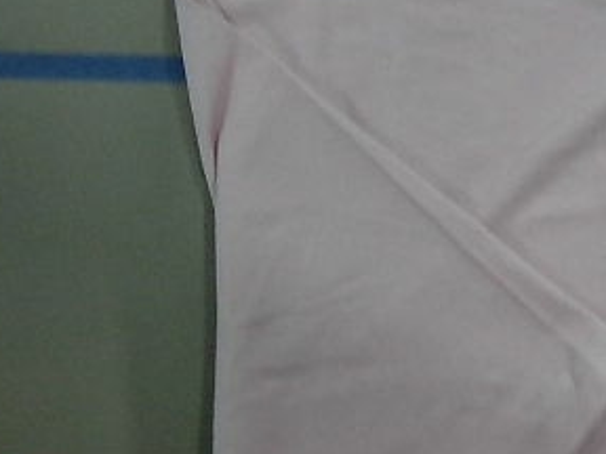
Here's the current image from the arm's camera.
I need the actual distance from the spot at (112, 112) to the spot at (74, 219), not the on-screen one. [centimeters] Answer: 4.1
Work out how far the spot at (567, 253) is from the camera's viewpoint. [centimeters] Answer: 33.7
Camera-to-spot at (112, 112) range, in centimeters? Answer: 36.0
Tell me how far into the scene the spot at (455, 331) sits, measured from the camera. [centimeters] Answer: 33.6
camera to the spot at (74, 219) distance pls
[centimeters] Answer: 35.5
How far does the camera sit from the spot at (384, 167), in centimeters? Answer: 34.8
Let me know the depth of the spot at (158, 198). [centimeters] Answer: 35.4
